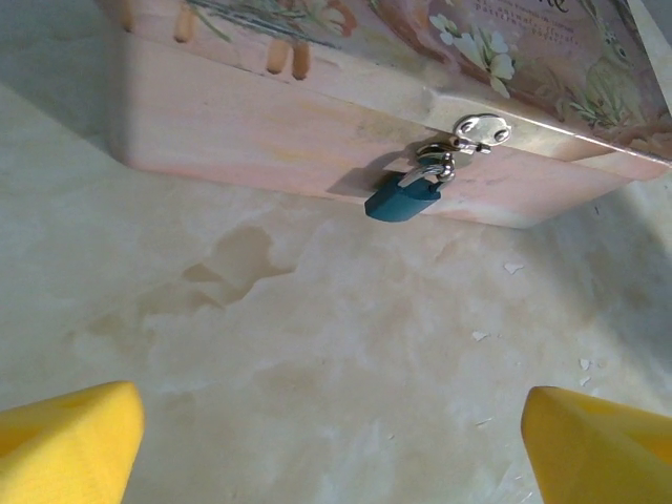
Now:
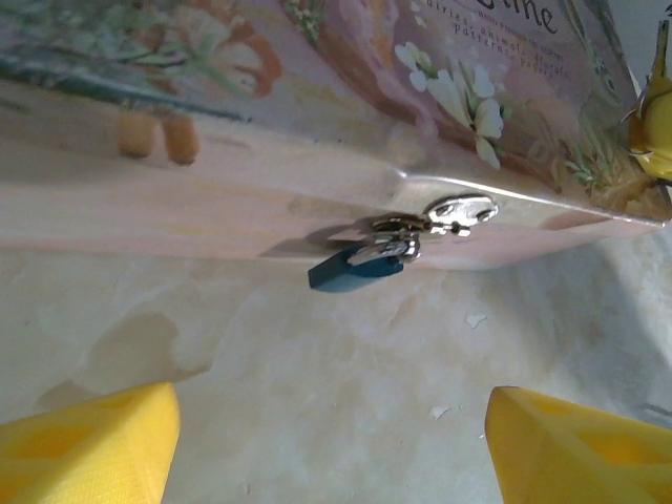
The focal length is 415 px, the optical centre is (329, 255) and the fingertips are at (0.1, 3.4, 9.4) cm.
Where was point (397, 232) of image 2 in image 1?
[437, 156]
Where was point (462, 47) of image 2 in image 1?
[482, 19]
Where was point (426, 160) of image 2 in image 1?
[451, 85]
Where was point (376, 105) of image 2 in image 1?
[415, 49]
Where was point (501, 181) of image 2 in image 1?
[510, 106]
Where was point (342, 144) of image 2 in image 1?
[394, 68]
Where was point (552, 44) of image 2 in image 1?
[563, 20]
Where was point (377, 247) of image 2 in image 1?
[421, 168]
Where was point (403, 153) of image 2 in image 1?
[435, 79]
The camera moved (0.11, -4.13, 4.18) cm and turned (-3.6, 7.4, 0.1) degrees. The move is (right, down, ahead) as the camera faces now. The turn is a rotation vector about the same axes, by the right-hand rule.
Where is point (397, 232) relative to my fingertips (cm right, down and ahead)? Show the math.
Same point in image 1: (437, 156)
Lens distortion: small
Corrected for the turn = (437, 156) rotated by (3.6, -7.4, -0.1) degrees = (382, 131)
Shift in y = 131 − 232 = -101 px
Pixels from centre = 131 − 255 = -124 px
Depth = (focal length × move down − pixels from centre × move ahead) ÷ shift = (415 × (-4.13) − (-124) × 4.18) ÷ (-101) = (-1713.95 − (-518.32)) ÷ (-101) = -1195.63 ÷ (-101) = 11.8 cm
Right of the camera = (x − centre x) × depth ÷ focal length = (397 − 329) × 11.8 ÷ 415 = 1.9 cm
Down from the camera = (y − centre y) × depth ÷ focal length = (232 − 255) × 11.8 ÷ 415 = -0.7 cm
Offset = (right, down, depth) − fingertips = (1.9, -0.7, 11.8) − (0.1, 3.4, 9.4) = (1.8, -4.1, 2.4) cm
Between the fingers? no
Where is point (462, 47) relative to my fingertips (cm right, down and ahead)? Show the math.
Same point in image 1: (482, 19)
Lens distortion: small
Corrected for the turn = (482, 19) rotated by (3.6, -7.4, -0.1) degrees = (428, -7)
Shift in y = -7 − 47 = -54 px
Pixels from centre = -7 − 255 = -262 px
Depth = (focal length × move down − pixels from centre × move ahead) ÷ shift = (415 × (-4.13) − (-262) × 4.18) ÷ (-54) = (-1713.95 − (-1095.16)) ÷ (-54) = -618.79 ÷ (-54) = 11.5 cm
Right of the camera = (x − centre x) × depth ÷ focal length = (462 − 329) × 11.5 ÷ 415 = 3.7 cm
Down from the camera = (y − centre y) × depth ÷ focal length = (47 − 255) × 11.5 ÷ 415 = -5.8 cm
Offset = (right, down, depth) − fingertips = (3.7, -5.8, 11.5) − (0.1, 3.4, 9.4) = (3.6, -9.2, 2.1) cm
Between the fingers? no
